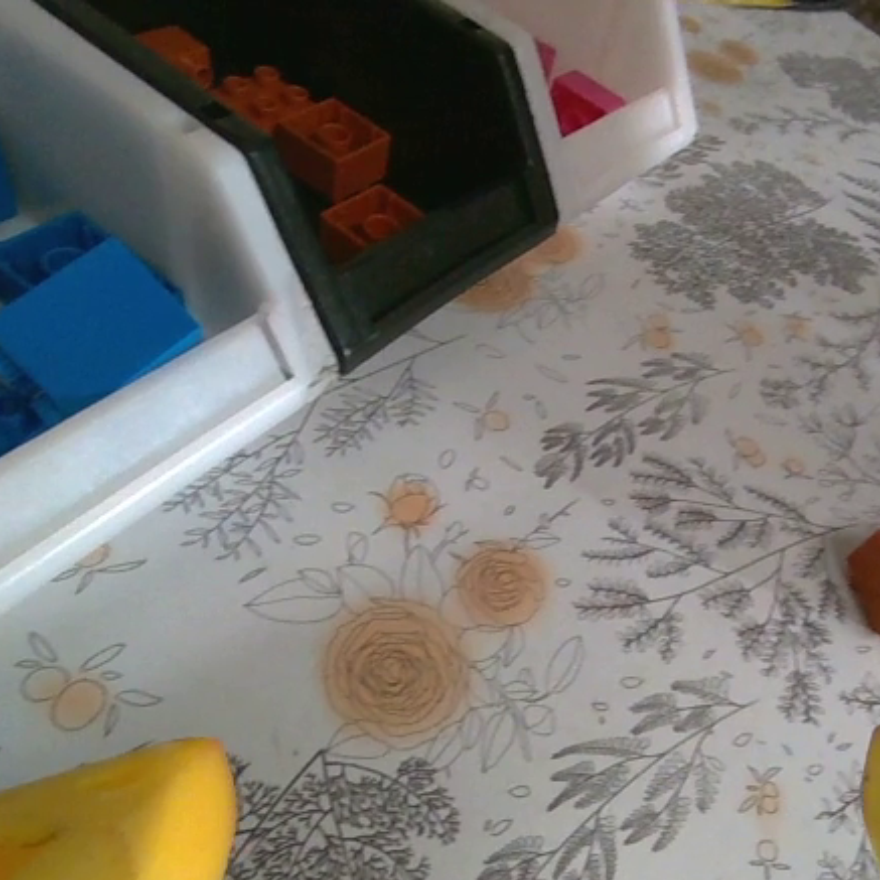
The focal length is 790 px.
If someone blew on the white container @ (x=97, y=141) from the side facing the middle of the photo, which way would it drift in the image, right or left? left
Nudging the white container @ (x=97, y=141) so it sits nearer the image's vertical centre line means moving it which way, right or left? right
